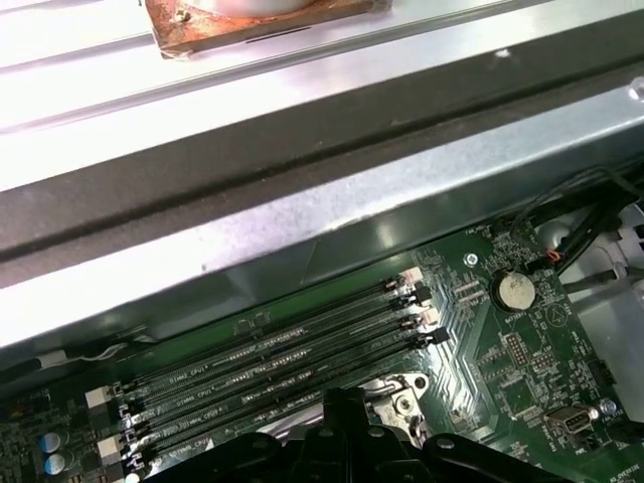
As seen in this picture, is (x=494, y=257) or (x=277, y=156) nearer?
(x=277, y=156)

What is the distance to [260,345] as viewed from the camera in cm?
19.0

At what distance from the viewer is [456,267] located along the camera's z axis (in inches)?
8.30

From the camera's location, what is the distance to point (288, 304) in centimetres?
19.6

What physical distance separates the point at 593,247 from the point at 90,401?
281 millimetres

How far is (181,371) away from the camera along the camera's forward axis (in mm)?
183

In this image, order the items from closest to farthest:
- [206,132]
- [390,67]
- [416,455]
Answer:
[206,132] < [416,455] < [390,67]

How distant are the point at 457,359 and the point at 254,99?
0.617ft

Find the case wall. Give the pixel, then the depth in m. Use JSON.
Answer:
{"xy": [333, 215], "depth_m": 0.053}

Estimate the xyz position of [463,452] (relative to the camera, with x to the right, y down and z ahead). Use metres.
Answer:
(0.037, 0.053, 0.102)

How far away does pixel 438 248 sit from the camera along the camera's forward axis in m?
0.212

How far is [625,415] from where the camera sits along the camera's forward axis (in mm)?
201

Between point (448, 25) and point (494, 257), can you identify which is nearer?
point (494, 257)

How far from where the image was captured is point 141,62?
0.242 metres

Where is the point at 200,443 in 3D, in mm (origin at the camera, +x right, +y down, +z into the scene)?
(-54, 88, 178)

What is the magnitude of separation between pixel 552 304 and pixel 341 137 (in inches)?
8.04

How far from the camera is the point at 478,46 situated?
267 millimetres
